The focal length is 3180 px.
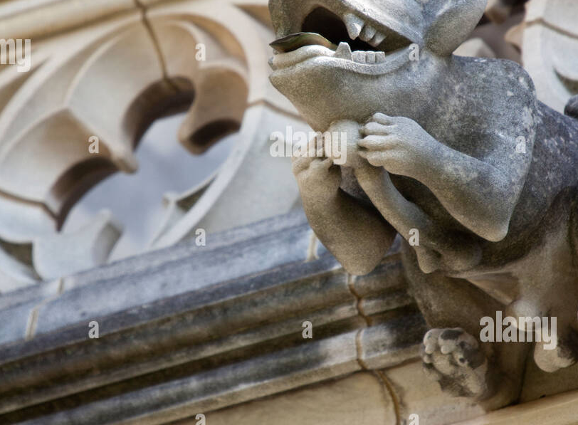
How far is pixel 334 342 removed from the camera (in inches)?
237

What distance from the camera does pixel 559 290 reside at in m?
5.44

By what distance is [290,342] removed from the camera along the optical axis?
6.07 m

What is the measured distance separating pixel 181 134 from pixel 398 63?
252cm

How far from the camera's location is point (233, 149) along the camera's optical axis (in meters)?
6.93

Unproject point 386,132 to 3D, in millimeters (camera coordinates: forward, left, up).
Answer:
(4807, -147, 122)

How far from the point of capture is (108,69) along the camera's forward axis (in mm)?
7738

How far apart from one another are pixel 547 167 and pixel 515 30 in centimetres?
178

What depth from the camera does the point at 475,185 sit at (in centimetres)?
489

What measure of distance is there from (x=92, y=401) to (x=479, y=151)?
1460 mm

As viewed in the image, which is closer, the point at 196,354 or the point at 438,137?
the point at 438,137

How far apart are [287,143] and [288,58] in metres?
1.98

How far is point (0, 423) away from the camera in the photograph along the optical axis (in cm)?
635

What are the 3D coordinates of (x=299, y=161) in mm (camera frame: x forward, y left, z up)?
(5046, -16, 81)

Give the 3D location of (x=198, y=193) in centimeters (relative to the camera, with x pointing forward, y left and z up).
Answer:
(707, 20, 4)

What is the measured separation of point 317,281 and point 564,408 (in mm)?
623

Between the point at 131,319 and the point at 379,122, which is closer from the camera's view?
the point at 379,122

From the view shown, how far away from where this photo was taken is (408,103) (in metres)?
5.06

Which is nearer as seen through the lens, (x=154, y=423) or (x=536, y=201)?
(x=536, y=201)

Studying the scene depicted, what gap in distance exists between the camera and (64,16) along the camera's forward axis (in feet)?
25.6

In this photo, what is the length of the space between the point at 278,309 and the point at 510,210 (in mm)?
1100
